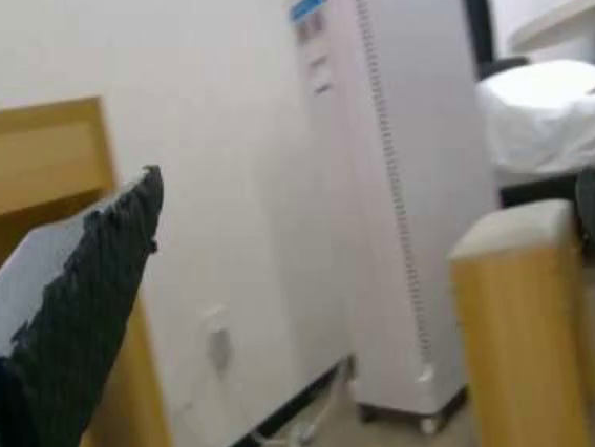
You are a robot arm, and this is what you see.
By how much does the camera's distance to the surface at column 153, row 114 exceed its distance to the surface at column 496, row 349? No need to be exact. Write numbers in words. Fifty centimetres
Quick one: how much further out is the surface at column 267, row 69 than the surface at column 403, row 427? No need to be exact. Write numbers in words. Thirty-six centimetres
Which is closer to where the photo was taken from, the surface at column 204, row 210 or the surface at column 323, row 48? The surface at column 323, row 48
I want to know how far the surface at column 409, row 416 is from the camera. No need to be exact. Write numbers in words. One hundred forty centimetres
